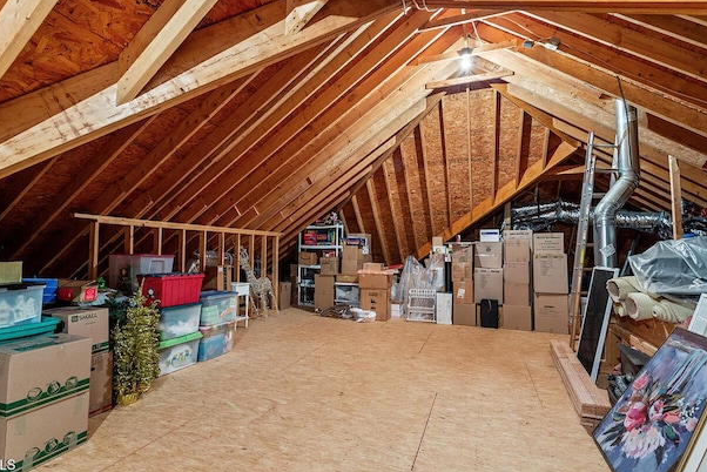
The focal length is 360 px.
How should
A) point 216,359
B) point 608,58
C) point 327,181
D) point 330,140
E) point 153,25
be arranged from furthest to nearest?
1. point 327,181
2. point 330,140
3. point 216,359
4. point 608,58
5. point 153,25

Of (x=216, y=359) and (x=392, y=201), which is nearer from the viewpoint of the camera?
(x=216, y=359)

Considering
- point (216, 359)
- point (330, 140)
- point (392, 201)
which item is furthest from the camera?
point (392, 201)

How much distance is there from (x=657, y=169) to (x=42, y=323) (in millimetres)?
6106

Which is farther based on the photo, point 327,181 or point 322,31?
point 327,181

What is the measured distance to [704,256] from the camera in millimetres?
2522

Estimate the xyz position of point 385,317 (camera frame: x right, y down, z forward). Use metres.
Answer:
(0.55, 1.40, 6.22)

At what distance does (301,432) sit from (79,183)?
2.86 metres

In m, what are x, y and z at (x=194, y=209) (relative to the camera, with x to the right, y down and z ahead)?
(-2.10, -0.35, 4.79)

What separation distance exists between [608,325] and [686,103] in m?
2.03

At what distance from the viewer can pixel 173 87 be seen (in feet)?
6.93

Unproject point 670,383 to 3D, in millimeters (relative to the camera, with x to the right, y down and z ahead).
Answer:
(1677, 782, 1929)

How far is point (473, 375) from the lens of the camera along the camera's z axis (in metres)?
3.43

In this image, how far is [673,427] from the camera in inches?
67.5

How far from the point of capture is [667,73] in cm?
284

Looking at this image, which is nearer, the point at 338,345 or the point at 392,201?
the point at 338,345

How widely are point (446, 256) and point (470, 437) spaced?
445 cm

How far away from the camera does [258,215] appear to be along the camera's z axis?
580cm

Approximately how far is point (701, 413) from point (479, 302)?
438 cm

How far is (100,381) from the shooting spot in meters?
2.53

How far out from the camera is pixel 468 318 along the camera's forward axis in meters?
5.97

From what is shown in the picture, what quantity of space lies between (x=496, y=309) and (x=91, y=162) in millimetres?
5569

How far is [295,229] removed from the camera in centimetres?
725
